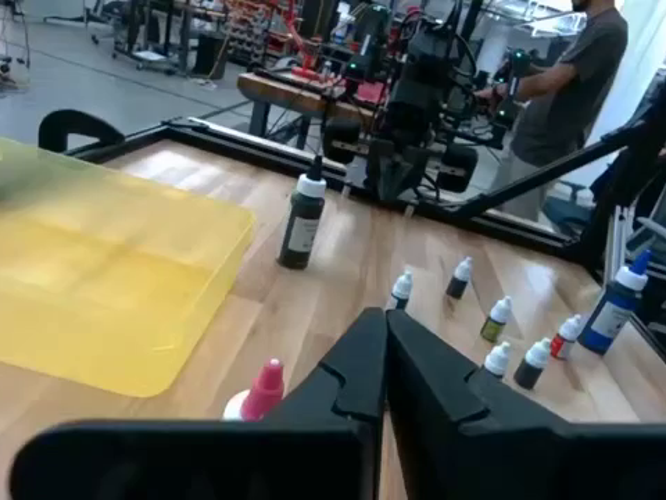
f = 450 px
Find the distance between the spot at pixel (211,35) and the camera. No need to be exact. 3937 mm
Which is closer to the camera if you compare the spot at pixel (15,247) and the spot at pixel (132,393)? The spot at pixel (132,393)
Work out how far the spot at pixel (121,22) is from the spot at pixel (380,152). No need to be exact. 4863 mm
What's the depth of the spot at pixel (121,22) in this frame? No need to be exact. 4398 mm
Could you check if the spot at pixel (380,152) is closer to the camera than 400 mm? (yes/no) No
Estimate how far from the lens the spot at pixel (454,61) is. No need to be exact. 526 mm
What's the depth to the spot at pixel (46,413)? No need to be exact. 234 mm
